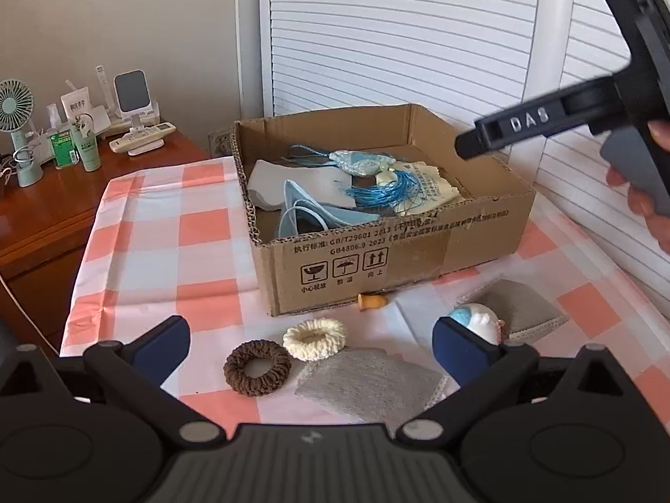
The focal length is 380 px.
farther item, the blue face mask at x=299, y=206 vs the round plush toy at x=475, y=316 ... The blue face mask
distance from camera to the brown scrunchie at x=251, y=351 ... 259mm
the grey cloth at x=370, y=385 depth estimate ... 233mm
